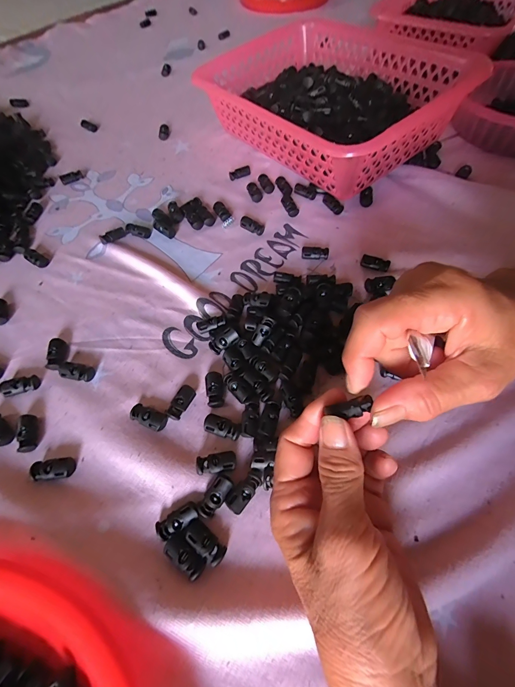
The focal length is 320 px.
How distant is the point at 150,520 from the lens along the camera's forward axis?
0.700 ft

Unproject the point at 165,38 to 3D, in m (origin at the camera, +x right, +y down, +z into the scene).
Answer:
(-0.188, -0.625, 0.652)

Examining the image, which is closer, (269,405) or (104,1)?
(269,405)

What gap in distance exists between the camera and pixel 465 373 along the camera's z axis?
0.545 feet

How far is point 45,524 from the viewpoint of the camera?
0.21 m

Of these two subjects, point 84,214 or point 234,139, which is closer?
point 84,214

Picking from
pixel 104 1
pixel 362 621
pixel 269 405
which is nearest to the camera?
pixel 362 621

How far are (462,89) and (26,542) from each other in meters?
0.53

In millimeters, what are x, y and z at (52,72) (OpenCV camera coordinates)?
(-376, -495, 582)

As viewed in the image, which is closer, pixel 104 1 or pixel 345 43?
pixel 345 43

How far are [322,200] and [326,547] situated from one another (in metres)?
0.35

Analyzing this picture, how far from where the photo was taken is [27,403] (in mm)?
261

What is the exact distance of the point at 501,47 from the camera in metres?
0.49

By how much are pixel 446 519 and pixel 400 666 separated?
0.347 feet

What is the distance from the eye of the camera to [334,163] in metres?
0.31

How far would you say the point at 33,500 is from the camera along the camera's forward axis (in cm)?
21.6

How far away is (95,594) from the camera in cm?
18.3

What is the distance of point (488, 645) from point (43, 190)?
0.58 m

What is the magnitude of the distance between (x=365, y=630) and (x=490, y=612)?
0.356 ft

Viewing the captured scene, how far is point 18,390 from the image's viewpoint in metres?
0.26

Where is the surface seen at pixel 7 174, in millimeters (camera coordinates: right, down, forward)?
(-313, -211, 398)

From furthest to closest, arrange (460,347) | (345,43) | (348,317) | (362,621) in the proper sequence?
(345,43) → (348,317) → (460,347) → (362,621)

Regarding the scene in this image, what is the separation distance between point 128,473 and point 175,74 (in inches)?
26.56
